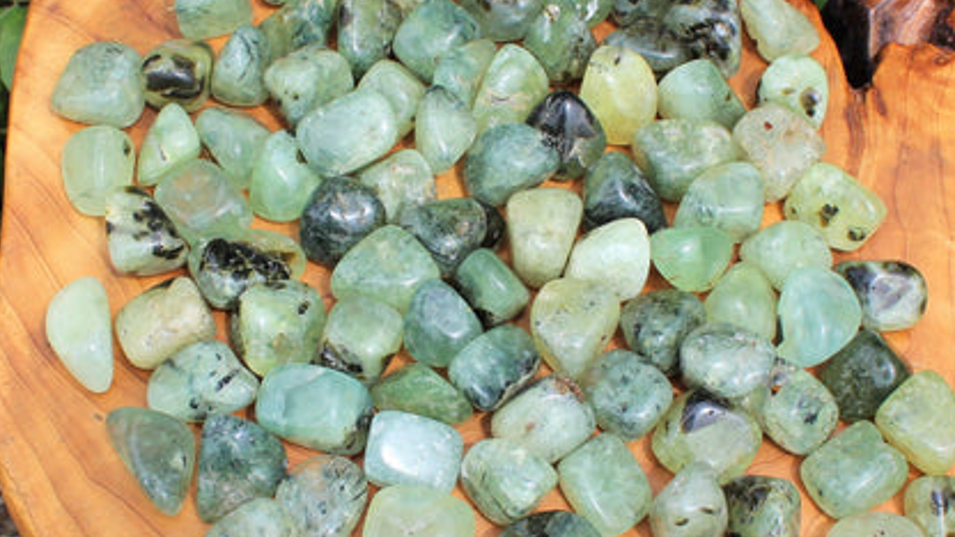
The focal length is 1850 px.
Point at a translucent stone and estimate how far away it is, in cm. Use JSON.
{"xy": [315, 407], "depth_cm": 44.4}
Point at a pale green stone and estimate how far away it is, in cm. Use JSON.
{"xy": [83, 331], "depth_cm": 44.4}
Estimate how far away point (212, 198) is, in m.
0.470
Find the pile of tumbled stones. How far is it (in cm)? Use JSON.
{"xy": [476, 304], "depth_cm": 46.6}
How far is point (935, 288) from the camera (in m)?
0.474
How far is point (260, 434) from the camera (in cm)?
44.3
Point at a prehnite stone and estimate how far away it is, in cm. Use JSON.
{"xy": [852, 471], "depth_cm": 44.5}
